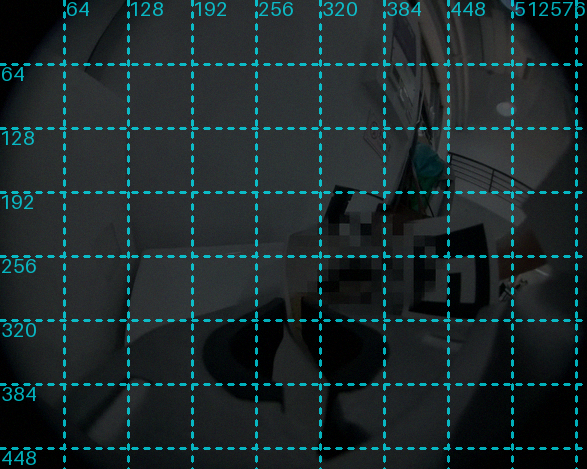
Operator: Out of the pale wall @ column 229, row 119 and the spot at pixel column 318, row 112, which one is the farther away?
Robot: the spot at pixel column 318, row 112
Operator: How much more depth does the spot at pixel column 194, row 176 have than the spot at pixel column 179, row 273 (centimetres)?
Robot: 3.4 centimeters
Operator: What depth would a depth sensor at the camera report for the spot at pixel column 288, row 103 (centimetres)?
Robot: 22.0 centimeters
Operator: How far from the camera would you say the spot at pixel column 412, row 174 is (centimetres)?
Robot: 54.1 centimeters
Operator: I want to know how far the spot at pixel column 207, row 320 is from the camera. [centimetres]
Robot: 13.1 centimeters
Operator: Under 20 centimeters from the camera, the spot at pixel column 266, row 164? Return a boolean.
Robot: false
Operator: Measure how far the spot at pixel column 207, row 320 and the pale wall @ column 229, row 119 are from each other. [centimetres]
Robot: 29.7 centimeters
